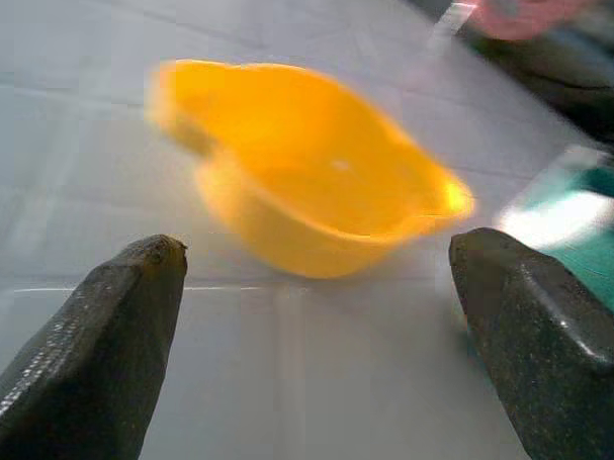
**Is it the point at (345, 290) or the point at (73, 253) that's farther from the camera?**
the point at (345, 290)

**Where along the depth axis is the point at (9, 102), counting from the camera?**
19.2cm

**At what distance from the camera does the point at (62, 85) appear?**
21.3cm

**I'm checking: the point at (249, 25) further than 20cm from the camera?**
yep

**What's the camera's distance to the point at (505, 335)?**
7.6cm

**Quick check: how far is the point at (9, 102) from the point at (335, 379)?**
20.0cm

